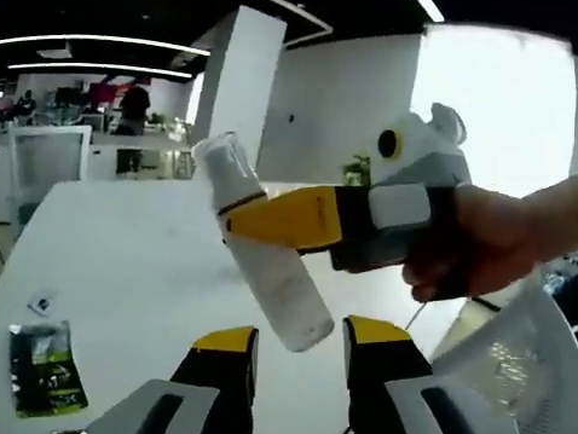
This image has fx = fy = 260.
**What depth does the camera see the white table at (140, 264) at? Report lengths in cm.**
about 45.4 cm

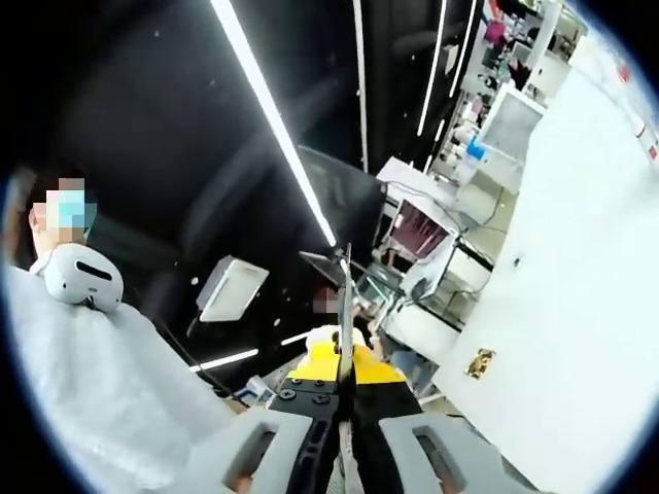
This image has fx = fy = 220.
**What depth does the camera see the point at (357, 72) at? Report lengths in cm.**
about 221.0 cm

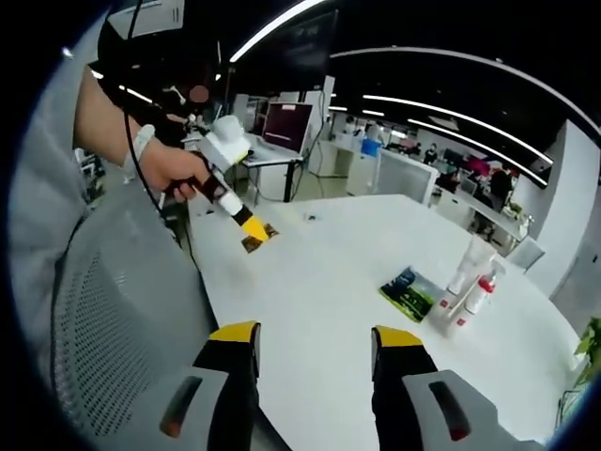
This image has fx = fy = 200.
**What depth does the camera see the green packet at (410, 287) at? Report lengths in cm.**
about 40.4 cm

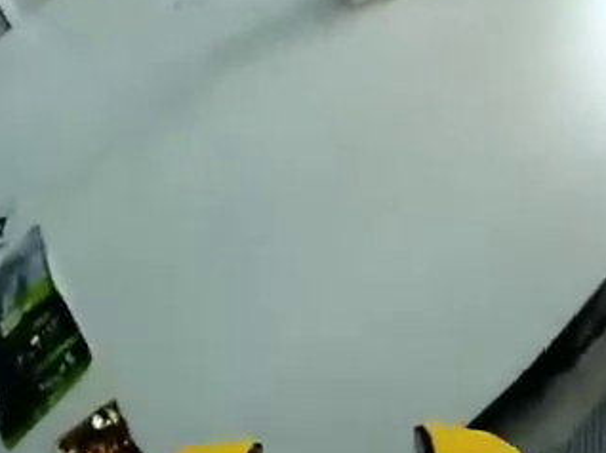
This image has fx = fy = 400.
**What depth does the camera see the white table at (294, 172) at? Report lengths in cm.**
about 27.5 cm

